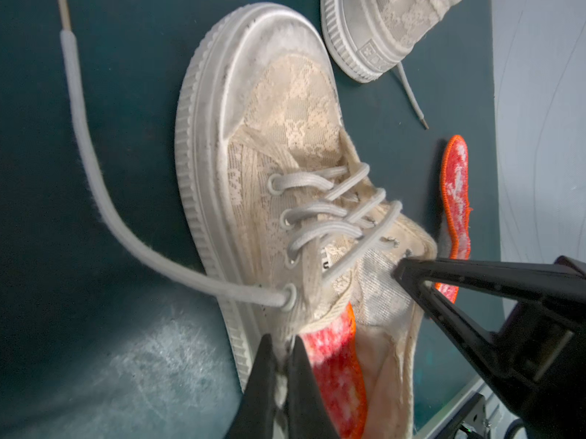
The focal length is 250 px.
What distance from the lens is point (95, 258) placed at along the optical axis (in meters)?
0.108

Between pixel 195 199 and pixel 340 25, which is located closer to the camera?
pixel 195 199

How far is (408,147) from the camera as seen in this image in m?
0.280

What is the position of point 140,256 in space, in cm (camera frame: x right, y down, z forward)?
(-7.5, 1.7, 11.6)

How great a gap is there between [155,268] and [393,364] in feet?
0.466

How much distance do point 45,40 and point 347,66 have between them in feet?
0.621

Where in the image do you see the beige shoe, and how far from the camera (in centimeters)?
(289,113), 13.1 centimeters

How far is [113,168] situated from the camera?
11.2 cm

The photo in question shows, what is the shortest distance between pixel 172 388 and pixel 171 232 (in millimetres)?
77

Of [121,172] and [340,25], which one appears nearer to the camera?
[121,172]

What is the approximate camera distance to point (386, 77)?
255 millimetres

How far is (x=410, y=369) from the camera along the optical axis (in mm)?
147

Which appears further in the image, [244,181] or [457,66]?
[457,66]

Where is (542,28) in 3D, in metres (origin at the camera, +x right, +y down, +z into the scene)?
(0.459, -0.331, 0.471)

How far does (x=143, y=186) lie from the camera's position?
4.72 inches

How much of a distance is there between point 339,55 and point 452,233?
0.785 feet

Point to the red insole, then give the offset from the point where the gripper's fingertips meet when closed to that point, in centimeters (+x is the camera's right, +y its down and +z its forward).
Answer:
[334,372], offset (2.7, 3.0, 4.1)

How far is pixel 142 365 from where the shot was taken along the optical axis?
0.120 meters

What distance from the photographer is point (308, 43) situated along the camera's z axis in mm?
137
